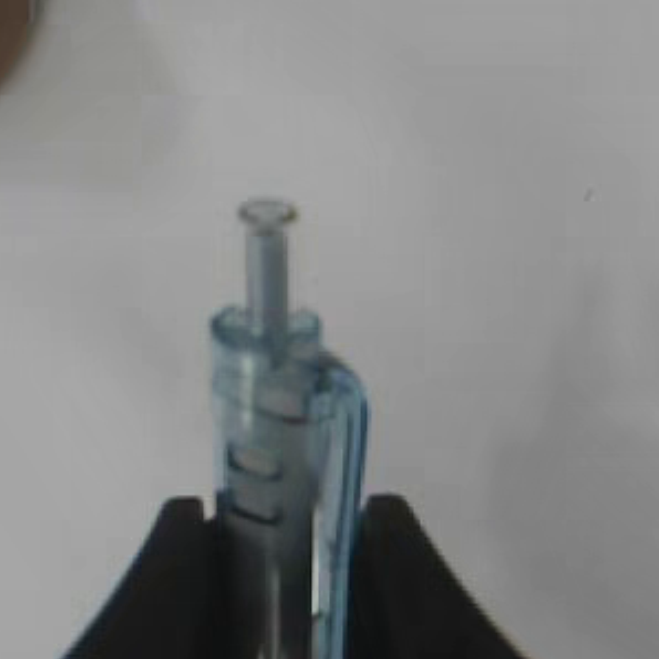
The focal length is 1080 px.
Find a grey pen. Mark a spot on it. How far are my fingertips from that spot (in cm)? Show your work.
Where the fingertips would meet: at (277, 528), depth ≈ 12.1 cm
Grey pen: at (290, 408), depth ≈ 10.2 cm
Forward = object depth - fingertip depth = 10.2 - 12.1 = -1.9 cm
Right of the fingertips ≈ 0.1 cm
Down from the fingertips ≈ -1.5 cm
Straight-line distance = sqrt(forward^2 + right^2 + down^2) = sqrt((-1.9)^2 + 0.1^2 + (-1.5)^2) = 2.4 cm
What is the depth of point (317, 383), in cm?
10.3
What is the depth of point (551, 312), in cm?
21.6
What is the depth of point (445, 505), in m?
0.229
